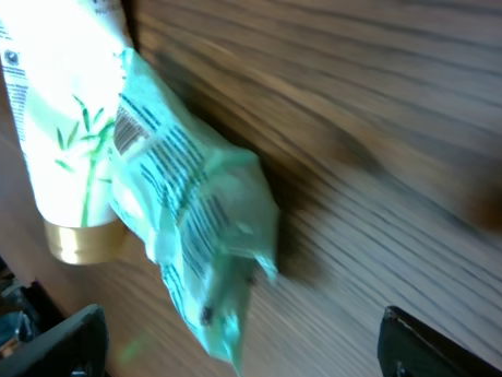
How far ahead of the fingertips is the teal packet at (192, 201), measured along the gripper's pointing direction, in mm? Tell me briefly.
Around 35 millimetres to go.
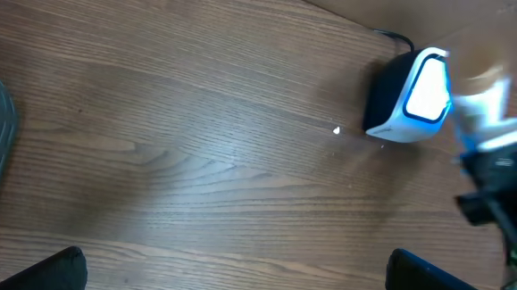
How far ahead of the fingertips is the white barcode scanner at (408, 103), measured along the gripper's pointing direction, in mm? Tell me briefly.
Around 314 millimetres to go.
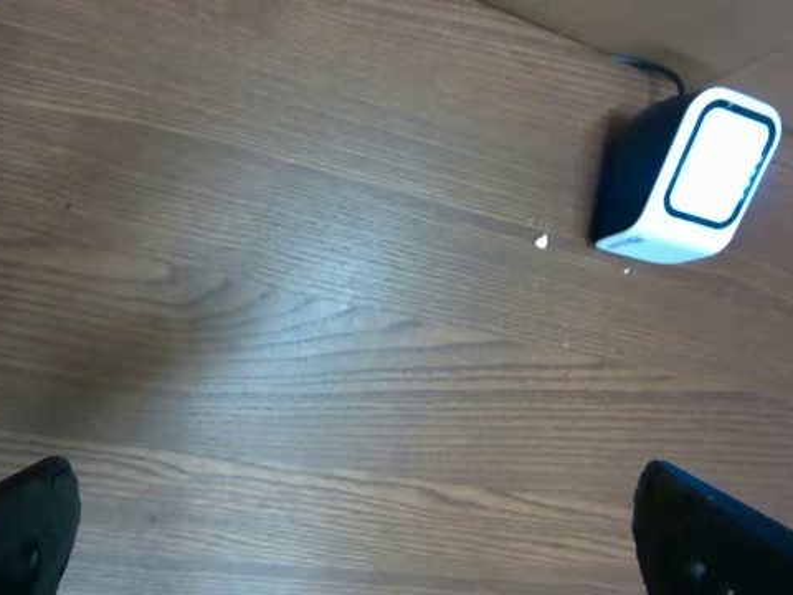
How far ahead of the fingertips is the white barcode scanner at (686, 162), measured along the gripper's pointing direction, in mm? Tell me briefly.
Around 318 millimetres to go.
